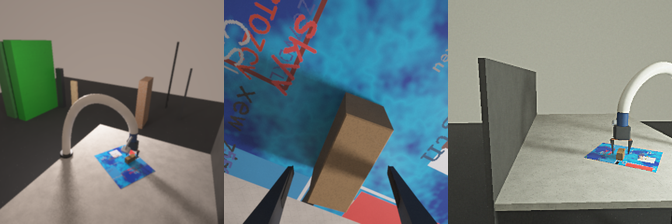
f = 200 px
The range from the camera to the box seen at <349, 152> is 12.7 centimeters.
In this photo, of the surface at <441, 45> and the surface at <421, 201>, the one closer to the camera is the surface at <441, 45>.
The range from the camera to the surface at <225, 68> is 14.6 centimeters.
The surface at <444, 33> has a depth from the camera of 12.9 centimeters.
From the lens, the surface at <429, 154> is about 17.1 centimeters away.
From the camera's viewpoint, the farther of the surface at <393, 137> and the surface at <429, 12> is the surface at <393, 137>.
